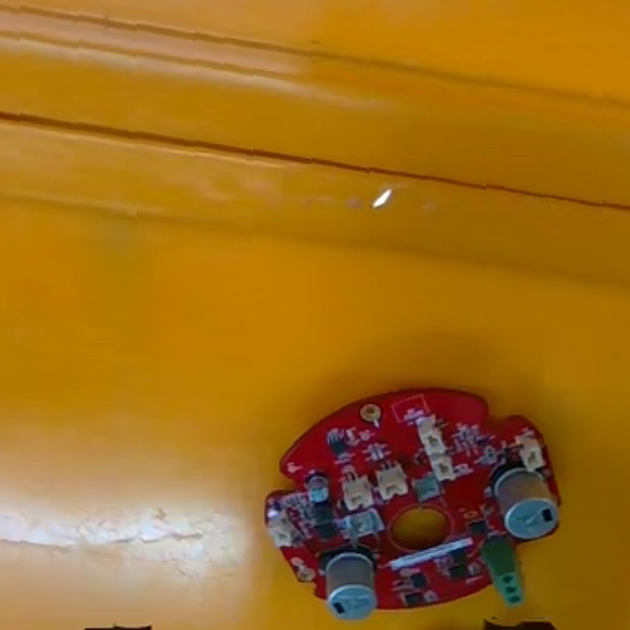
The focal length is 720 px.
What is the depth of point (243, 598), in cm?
25.3
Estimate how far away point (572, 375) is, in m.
0.222
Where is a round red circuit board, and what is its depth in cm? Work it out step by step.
Pixel: (357, 476)
Edge pixels: (271, 537), (549, 460)
Size in pixels = sqrt((549 - 271)^2 + (537 - 460)^2) = 288 px
Actual size: about 8.8 cm
Depth = focal length * actual size / size in pixels = 720 * 8.8 / 288 = 22.0 cm
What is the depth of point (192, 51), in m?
0.188
